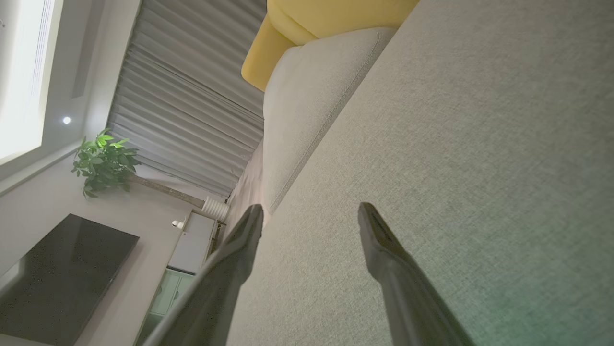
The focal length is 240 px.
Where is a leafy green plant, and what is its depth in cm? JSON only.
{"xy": [103, 161], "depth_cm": 298.1}
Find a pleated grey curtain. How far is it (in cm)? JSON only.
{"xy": [192, 105], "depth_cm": 342.2}
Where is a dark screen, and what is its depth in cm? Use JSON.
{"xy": [58, 274], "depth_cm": 192.5}
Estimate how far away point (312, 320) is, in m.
0.210
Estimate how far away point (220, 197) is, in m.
4.138
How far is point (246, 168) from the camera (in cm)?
374.7
